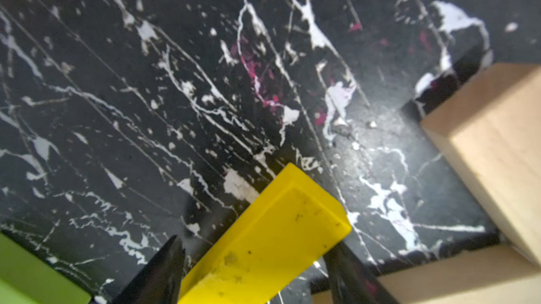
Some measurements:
From the hand's current position, the yellow block @ 294,223 is to the right.
Right now, the tan block @ 496,129 is 9.3 cm from the gripper tips.
Along the camera's viewing axis, the green block @ 16,289 is 9.9 cm out.
To line up with the green block @ 16,289, the gripper must shift left.
The yellow block @ 294,223 sits 7.6 cm from the camera.
